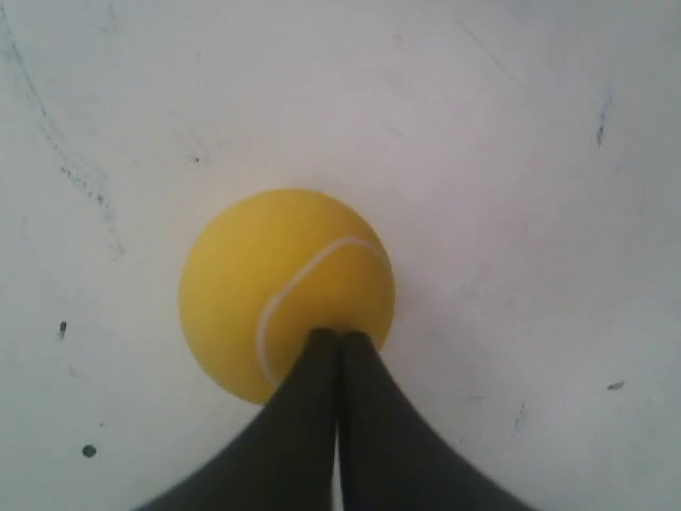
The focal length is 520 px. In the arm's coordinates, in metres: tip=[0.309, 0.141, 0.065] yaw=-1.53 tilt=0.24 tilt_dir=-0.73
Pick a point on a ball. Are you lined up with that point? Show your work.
Ball: at (285, 293)
Where the gripper would land: (306, 297)
Gap right in the picture ≈ -0.011 m
Gap up in the picture ≈ 0.015 m
Picture right, in the arm's axes = (cos(yaw), sin(yaw)) = (cos(-1.53), sin(-1.53)) = (0.041, -0.999)
Picture up, in the arm's axes = (-sin(yaw), cos(yaw)) = (0.999, 0.041)
Move = gap right * picture right + gap up * picture up = -0.011 * (0.041, -0.999) + 0.015 * (0.999, 0.041) = (0.015, 0.012) m
Target = tip + move = (0.309, 0.141) + (0.015, 0.012) = (0.324, 0.153) m
Length of the move = sqrt(0.015^2 + 0.012^2) = 0.019 m
Lined up (within 0.02 m)? 0.019 < 0.02, so yes
